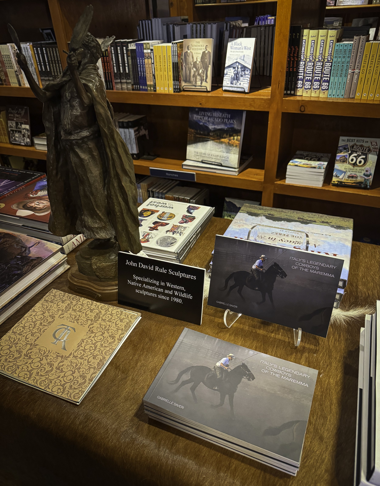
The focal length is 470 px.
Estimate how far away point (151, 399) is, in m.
0.759
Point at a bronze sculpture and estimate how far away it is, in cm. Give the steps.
Location: (88, 157)
Edge pixels: (86, 7), (107, 279)
Size in pixels = sqrt((107 - 86)**2 + (279 - 7)**2) = 273 px
Physical size ~ 51.7 cm
Depth = focal length * physical size / size in pixels = 470 * 51.7 / 273 = 89.0 cm
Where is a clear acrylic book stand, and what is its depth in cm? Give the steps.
Location: (235, 317)
Edge pixels: (224, 316), (300, 337)
Size in pixels = sqrt((300 - 224)**2 + (337 - 316)**2) = 79 px
Physical size ~ 15.8 cm
Depth = focal length * physical size / size in pixels = 470 * 15.8 / 79 = 94.0 cm
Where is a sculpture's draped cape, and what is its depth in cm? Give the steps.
Location: (114, 166)
Edge pixels: (66, 70), (121, 249)
Size in pixels = sqrt((121 - 66)**2 + (249 - 70)**2) = 187 px
Physical size ~ 36.0 cm
Depth = focal length * physical size / size in pixels = 470 * 36.0 / 187 = 90.5 cm
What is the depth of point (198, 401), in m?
0.763
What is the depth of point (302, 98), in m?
1.307
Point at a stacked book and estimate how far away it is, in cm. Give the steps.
Location: (252, 411)
Edge pixels: (159, 370), (306, 427)
Size in pixels = sqrt((306 - 159)**2 + (427 - 370)**2) = 158 px
Physical size ~ 25.7 cm
Depth = focal length * physical size / size in pixels = 470 * 25.7 / 158 = 76.4 cm
